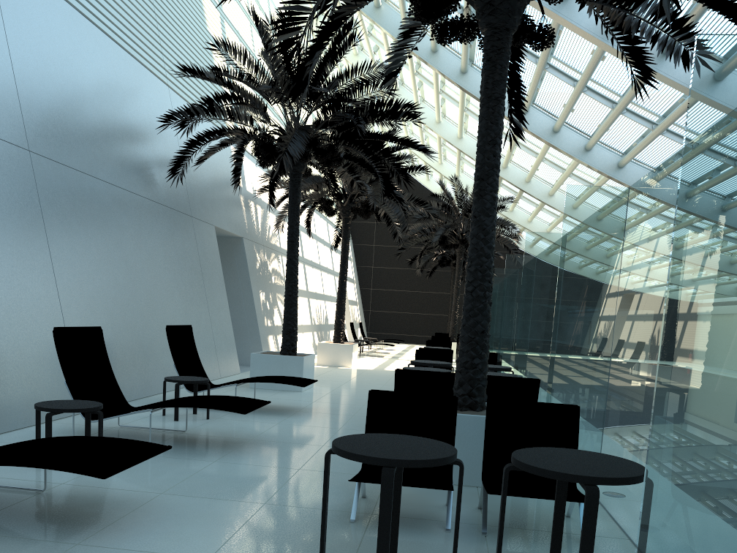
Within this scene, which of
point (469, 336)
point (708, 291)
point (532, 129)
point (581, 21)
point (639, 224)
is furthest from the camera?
point (532, 129)

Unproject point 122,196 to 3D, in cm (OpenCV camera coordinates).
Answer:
(-386, -122, 1042)

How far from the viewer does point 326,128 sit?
1326cm

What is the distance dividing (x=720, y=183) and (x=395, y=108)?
31.6 feet

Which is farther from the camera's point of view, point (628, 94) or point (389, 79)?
point (628, 94)

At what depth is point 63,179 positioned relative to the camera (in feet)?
29.0

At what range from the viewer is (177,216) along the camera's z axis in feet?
40.9

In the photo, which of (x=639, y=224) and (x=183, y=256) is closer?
(x=639, y=224)

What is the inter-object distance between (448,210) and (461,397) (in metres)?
18.3

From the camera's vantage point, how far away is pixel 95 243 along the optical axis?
30.4 ft

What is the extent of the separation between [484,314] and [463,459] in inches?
54.6

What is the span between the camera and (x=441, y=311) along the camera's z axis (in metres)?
36.3

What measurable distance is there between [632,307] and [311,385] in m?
8.22

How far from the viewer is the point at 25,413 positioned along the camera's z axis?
6.93m

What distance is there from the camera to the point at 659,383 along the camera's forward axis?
2.65 meters

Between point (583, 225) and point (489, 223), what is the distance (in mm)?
908

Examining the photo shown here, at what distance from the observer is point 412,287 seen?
36.6m

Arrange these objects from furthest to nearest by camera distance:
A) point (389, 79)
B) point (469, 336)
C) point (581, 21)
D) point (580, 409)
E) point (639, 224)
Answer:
point (581, 21), point (389, 79), point (469, 336), point (580, 409), point (639, 224)

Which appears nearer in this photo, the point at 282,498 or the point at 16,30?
the point at 282,498

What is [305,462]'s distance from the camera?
602 cm

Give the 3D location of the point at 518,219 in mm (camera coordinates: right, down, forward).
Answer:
(6752, -2505, 29589)

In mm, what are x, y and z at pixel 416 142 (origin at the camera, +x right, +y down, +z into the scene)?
(866, -2372, 12163)

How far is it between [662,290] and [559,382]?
143cm
